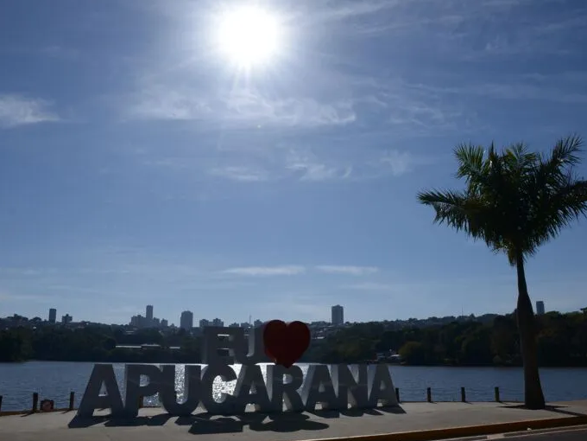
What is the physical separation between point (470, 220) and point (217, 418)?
11.3m

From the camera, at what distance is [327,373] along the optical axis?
2335 cm

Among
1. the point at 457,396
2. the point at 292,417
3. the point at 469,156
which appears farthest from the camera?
the point at 457,396

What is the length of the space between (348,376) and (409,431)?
7451mm

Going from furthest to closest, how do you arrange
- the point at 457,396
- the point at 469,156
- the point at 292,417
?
the point at 457,396 > the point at 469,156 > the point at 292,417

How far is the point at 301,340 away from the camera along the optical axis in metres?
23.3

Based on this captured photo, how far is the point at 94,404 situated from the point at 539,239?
16.3 meters

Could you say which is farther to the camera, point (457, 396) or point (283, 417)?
point (457, 396)

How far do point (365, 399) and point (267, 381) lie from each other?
375cm

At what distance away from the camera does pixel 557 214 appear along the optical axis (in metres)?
23.5

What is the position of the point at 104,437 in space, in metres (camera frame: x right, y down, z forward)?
(-4.40, 5.04, 15.16)

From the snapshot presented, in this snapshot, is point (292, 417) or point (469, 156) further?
point (469, 156)

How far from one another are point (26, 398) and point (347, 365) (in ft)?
125

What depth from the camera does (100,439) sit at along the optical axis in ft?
48.2

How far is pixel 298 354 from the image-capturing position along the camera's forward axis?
23.2m

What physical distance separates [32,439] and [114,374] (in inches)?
244

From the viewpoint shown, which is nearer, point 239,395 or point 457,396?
point 239,395

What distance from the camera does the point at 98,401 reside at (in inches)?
786

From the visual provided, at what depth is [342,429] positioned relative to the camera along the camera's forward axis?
671 inches

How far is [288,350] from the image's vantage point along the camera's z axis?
23043mm

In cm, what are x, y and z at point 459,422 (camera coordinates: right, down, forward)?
(459, 558, 1832)

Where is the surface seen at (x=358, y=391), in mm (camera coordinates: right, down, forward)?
(2346, 6154, 23753)

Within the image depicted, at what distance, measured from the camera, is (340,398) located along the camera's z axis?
76.5 feet
